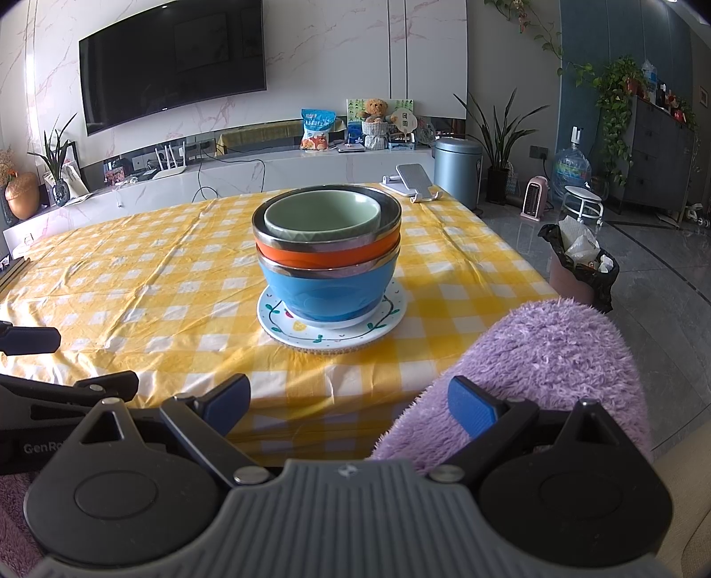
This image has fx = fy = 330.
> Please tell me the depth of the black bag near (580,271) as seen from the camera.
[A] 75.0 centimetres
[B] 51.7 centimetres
A
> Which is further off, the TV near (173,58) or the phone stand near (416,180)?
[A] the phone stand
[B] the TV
B
